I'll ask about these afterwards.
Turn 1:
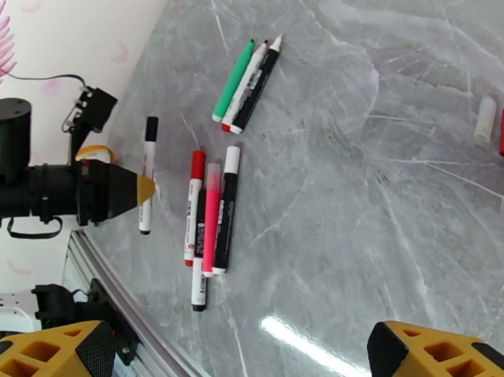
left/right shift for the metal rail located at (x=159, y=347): 12 centimeters to the left.
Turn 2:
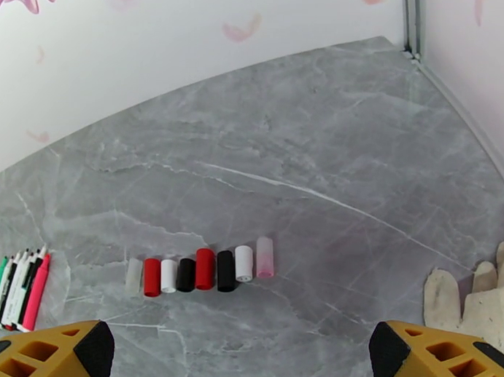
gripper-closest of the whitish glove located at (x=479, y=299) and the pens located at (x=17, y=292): The whitish glove.
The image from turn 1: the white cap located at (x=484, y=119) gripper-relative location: 19 centimeters to the right, then 5 centimeters up, then 13 centimeters forward.
